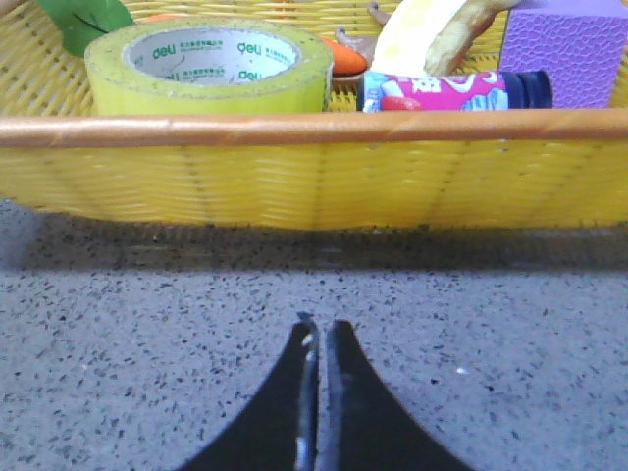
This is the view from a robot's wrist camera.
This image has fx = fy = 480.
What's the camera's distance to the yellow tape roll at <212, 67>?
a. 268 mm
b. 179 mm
a
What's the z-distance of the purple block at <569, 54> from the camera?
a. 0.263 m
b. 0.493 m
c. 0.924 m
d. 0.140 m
a
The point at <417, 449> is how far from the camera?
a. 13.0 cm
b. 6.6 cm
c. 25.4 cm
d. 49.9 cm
b
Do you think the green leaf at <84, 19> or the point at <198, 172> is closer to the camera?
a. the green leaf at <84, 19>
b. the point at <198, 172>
b
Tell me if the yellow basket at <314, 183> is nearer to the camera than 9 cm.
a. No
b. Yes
a
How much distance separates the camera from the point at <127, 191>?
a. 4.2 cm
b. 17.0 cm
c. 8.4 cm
b
